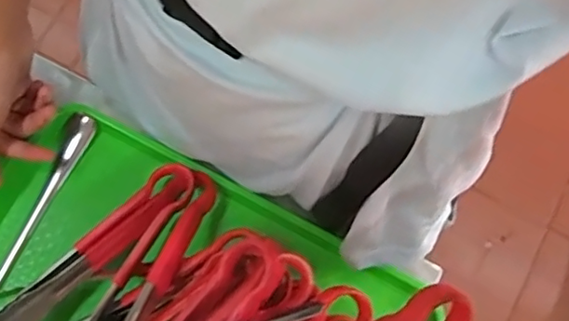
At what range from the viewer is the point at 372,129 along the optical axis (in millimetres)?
367

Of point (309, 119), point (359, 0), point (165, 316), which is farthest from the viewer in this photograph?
point (165, 316)

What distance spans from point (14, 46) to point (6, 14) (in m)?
0.026

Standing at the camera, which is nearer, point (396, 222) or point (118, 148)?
point (396, 222)

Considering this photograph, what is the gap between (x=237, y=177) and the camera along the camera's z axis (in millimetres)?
458

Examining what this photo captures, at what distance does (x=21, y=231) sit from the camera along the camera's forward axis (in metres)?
0.493

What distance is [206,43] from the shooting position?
34.7 centimetres

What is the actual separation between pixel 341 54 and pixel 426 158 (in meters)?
0.137

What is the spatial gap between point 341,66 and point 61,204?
1.015 feet

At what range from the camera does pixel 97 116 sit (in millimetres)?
520

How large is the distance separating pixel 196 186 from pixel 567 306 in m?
0.276

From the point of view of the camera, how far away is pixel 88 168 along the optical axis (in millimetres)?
510

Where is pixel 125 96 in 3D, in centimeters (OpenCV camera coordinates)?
(-12.8, -5.2, 47.3)

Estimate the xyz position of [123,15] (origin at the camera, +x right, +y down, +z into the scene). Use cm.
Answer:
(-10.6, -9.5, 38.7)

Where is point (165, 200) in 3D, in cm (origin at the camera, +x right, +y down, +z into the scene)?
(-9.9, 3.3, 49.0)

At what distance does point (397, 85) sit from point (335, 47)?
1.48 inches

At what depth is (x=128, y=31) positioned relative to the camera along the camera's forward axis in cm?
39.0

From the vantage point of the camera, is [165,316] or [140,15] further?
[165,316]

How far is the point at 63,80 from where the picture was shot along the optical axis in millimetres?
567

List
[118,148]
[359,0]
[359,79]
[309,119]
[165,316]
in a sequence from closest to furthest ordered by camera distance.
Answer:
[359,0] < [359,79] < [309,119] < [165,316] < [118,148]

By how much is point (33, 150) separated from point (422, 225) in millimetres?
311

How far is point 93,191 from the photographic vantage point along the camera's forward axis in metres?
0.503

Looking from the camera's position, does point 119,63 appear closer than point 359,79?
No
